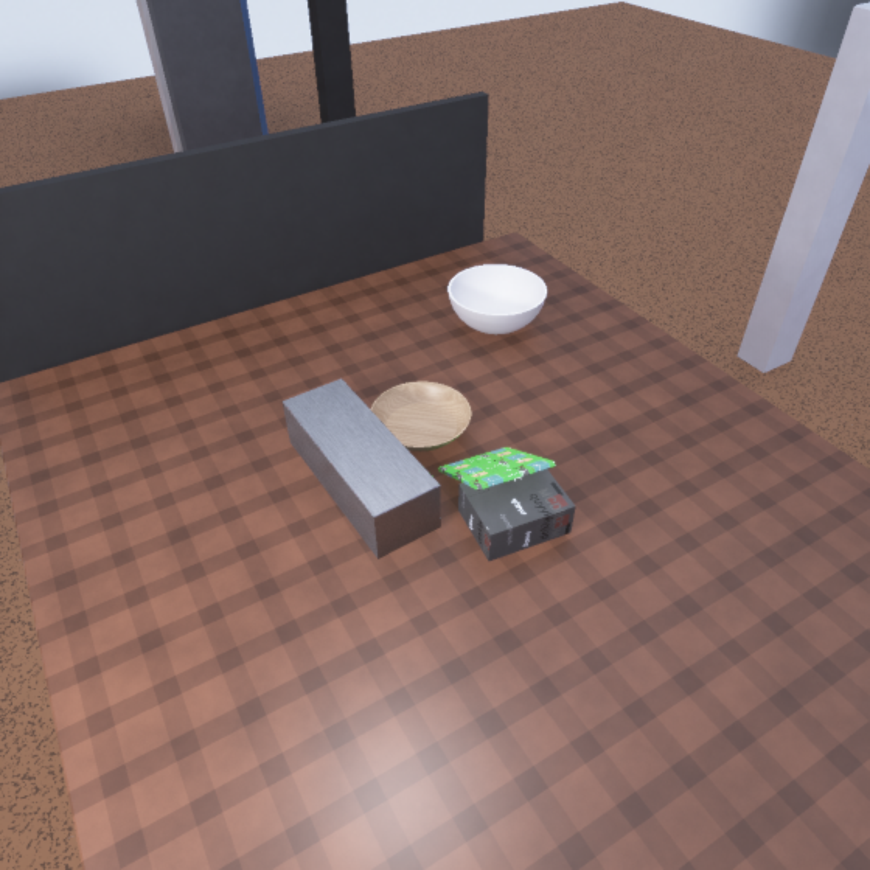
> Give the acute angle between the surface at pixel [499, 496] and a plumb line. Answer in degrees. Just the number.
90
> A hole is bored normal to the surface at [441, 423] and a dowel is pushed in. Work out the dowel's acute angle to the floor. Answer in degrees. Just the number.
90
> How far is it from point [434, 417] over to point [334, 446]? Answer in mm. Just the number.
163
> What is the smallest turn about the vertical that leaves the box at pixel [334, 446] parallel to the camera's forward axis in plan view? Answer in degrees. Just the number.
33
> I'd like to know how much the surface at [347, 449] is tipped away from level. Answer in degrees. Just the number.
0
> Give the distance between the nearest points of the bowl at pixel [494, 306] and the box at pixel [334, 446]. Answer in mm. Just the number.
215
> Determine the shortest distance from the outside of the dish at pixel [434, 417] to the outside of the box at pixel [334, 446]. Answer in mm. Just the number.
7
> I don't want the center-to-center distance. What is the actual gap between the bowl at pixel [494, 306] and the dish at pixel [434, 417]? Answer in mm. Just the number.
123
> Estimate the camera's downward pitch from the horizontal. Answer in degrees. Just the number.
42
